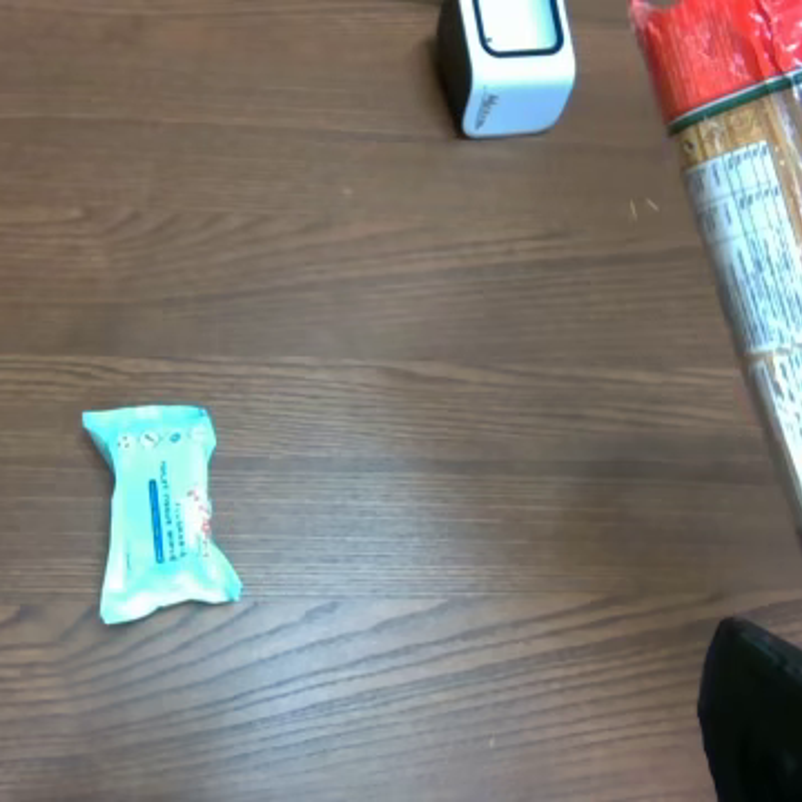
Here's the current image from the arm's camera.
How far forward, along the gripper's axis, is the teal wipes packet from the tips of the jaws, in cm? 24.6 cm
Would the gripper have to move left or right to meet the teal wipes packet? left
